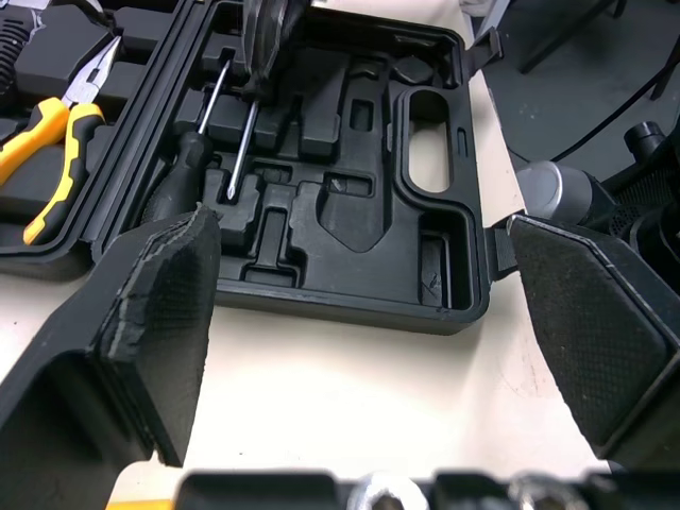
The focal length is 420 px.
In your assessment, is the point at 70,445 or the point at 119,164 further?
the point at 119,164

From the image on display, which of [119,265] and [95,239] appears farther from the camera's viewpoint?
[95,239]

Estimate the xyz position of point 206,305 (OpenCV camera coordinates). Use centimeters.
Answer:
(-2.8, 1.0, 8.6)

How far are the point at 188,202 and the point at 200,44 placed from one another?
0.403 feet

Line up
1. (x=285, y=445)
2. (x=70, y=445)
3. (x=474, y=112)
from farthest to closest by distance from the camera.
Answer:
(x=474, y=112), (x=285, y=445), (x=70, y=445)

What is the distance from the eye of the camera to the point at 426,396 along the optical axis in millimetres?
208

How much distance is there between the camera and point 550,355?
8.5 centimetres

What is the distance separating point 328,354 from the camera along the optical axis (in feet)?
0.704

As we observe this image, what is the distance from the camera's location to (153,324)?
0.061 meters

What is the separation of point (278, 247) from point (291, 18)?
14.1 cm

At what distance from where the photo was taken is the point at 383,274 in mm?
208

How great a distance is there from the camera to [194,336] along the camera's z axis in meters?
0.078

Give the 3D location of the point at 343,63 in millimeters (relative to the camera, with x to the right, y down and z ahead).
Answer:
(2, -130, 283)

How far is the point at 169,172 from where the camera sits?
0.220m

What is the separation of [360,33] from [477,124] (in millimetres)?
107

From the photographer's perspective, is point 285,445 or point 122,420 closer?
point 122,420

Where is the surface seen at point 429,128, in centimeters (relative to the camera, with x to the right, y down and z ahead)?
(6.1, -8.7, 28.7)

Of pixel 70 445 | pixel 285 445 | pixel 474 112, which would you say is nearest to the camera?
pixel 70 445

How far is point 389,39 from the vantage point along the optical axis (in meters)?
0.301

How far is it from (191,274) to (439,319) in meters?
0.140

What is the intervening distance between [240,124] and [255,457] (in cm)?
17.6

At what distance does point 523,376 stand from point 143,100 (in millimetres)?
256

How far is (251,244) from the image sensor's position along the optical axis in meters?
0.218
